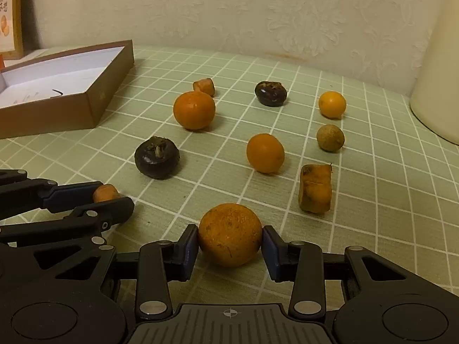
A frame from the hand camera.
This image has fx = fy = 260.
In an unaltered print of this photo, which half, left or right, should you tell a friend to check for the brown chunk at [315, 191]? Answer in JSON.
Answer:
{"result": "right"}
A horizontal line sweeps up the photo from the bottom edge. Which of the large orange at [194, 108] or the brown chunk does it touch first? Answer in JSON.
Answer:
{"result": "the brown chunk"}
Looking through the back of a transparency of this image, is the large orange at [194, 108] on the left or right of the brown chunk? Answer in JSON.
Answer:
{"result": "right"}
